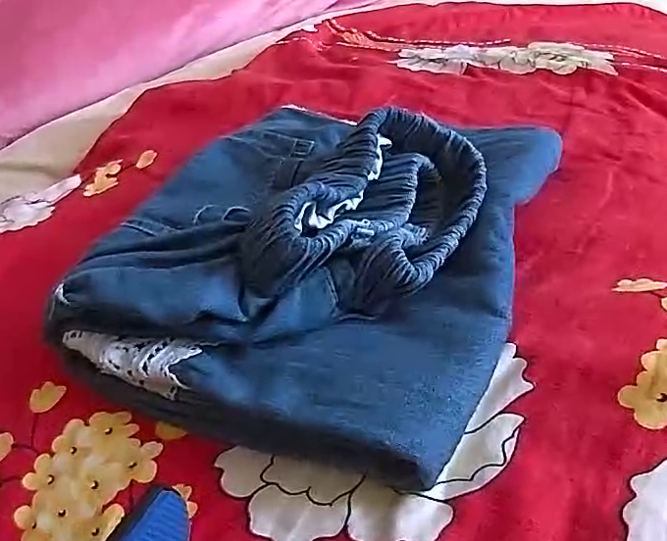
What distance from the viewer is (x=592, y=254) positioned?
0.256m

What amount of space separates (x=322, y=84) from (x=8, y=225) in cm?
26.5

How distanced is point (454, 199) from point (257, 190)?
0.323 ft

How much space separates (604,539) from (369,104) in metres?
0.350

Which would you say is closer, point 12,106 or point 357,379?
point 357,379

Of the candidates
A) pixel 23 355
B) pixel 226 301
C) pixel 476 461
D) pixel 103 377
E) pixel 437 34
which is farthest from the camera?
pixel 437 34

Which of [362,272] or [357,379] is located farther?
[362,272]

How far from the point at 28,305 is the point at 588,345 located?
29.3 centimetres

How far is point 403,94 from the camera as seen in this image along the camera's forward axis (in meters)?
0.436

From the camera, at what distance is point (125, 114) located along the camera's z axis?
0.515m

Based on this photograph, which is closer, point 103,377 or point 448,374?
point 448,374

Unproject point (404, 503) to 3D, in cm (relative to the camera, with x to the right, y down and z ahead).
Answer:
(2.1, 7.3, 17.9)

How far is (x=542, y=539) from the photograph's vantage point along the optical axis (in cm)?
15.6

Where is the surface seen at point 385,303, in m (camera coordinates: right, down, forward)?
(0.020, 0.013, 0.232)

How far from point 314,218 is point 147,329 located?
0.264 feet

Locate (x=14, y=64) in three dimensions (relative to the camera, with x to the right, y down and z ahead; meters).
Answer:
(-0.417, -0.269, 0.671)

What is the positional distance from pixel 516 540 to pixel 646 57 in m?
0.475

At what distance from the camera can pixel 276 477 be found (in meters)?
0.200

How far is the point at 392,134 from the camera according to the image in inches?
10.35

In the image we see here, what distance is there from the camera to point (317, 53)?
0.597 meters

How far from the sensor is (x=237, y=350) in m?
0.228

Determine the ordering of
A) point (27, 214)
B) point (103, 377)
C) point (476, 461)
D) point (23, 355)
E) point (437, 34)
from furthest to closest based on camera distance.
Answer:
point (437, 34) → point (27, 214) → point (23, 355) → point (103, 377) → point (476, 461)

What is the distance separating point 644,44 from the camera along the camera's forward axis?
0.515m
